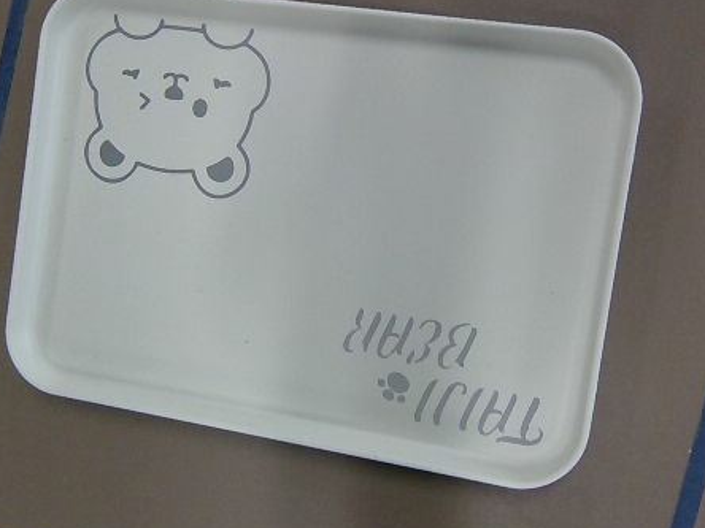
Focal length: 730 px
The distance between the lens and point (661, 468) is 0.359m.
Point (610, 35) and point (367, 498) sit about 0.262m from each other.
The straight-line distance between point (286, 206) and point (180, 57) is 0.098m.
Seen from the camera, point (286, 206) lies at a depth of 0.380m.
